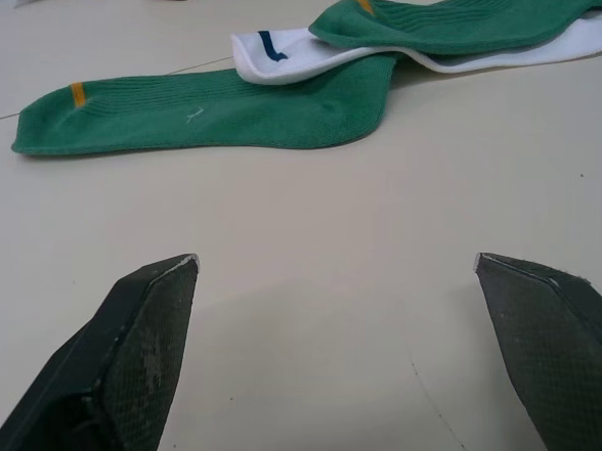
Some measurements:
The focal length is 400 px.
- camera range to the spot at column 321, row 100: 19 cm
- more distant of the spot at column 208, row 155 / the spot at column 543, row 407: The spot at column 208, row 155
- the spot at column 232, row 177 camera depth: 18 cm
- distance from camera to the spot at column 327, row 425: 10 cm
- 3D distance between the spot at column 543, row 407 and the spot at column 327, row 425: 5 cm
